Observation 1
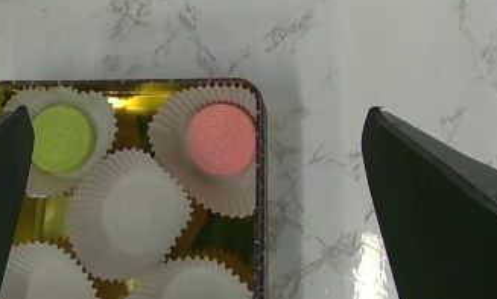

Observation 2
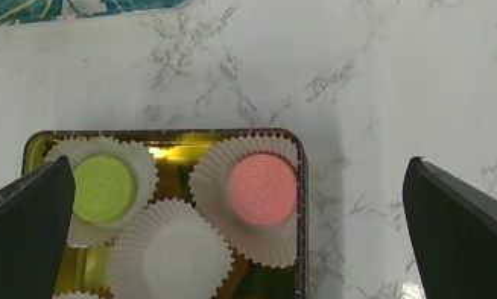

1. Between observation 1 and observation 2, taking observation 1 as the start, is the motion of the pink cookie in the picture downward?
Yes
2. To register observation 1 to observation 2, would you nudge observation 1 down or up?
Down
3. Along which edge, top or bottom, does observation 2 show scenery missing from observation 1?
Top
